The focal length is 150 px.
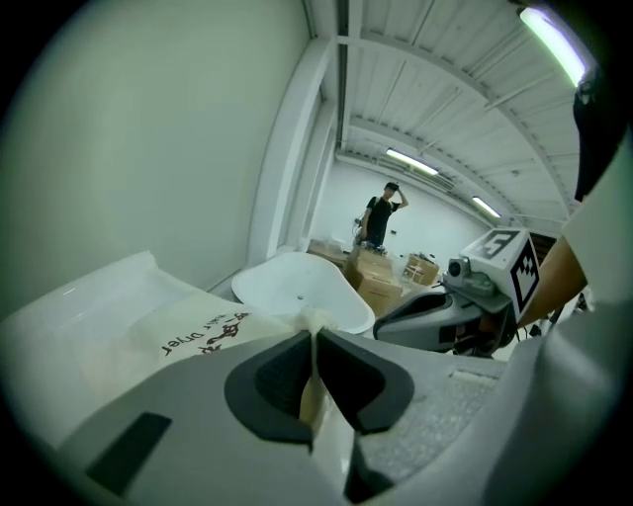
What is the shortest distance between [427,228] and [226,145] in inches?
198.77

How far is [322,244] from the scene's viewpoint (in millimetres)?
2230

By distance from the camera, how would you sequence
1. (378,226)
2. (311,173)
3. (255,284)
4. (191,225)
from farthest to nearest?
(378,226)
(311,173)
(255,284)
(191,225)

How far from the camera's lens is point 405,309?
15.2 centimetres

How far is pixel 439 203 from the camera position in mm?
3628

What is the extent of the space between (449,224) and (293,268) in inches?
199.34

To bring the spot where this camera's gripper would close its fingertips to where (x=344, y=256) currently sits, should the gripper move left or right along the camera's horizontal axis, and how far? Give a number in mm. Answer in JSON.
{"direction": "right", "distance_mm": 370}

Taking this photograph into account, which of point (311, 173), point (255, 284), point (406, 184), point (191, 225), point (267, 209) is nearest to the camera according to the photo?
point (191, 225)

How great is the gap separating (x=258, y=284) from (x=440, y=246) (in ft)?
17.32

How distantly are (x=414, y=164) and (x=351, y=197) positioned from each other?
183.6 cm

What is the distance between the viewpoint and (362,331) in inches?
19.29

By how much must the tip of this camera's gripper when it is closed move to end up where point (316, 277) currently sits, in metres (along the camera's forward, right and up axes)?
(1.510, -0.002, -0.192)

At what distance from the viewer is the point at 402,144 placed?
7.490 ft

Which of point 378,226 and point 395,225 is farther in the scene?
point 395,225

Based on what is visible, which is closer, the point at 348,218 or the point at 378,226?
the point at 378,226

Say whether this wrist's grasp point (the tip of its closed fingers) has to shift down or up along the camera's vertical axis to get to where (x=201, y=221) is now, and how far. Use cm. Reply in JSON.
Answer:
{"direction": "up", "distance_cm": 20.4}

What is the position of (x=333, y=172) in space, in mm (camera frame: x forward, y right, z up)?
(3850, 513, 2308)

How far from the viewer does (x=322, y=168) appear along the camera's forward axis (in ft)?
8.34

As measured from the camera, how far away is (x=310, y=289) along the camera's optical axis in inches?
63.12

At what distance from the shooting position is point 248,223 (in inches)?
40.54

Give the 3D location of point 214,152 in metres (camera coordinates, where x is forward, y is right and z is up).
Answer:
(0.500, -0.438, 0.444)

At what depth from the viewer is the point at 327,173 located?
3.23m

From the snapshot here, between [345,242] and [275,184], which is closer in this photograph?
[275,184]

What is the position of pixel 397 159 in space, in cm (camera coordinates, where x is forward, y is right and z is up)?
(318.5, 209.8, 245.7)

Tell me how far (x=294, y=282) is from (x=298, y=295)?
0.506 ft

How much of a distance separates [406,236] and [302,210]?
11.391 feet

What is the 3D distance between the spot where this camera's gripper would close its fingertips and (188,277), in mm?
751
